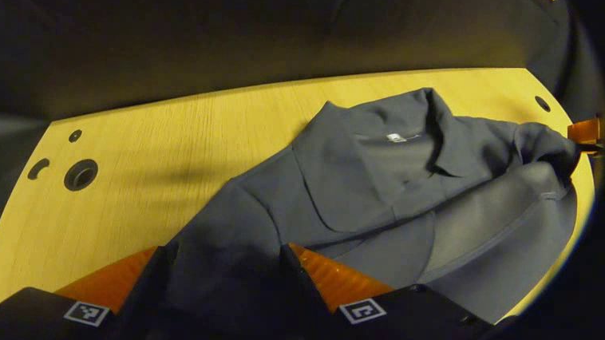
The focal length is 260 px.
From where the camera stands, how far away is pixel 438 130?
294 mm

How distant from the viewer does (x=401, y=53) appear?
0.310 m

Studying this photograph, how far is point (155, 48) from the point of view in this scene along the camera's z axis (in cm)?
20.1

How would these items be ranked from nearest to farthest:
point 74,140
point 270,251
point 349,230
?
1. point 270,251
2. point 349,230
3. point 74,140

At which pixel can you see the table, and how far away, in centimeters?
(158, 163), 24.7 centimeters

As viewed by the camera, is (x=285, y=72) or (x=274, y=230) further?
(x=285, y=72)

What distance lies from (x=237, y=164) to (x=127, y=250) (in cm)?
14.9

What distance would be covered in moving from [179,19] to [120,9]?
0.060m

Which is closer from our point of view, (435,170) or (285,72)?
(435,170)

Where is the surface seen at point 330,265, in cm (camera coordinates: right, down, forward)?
(1.8, 5.8, 13.0)

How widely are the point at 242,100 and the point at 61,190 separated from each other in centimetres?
27.2

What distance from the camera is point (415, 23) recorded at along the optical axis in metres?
0.251

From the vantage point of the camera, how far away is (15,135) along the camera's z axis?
0.719ft

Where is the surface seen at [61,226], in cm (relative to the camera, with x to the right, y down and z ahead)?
(-25.0, 8.6, 18.1)

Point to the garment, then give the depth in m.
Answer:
(389, 179), 0.250 m

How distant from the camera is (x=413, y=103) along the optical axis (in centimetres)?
31.5

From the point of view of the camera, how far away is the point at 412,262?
0.683 ft

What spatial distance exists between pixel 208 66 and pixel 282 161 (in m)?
0.151

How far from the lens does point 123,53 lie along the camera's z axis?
0.628 feet
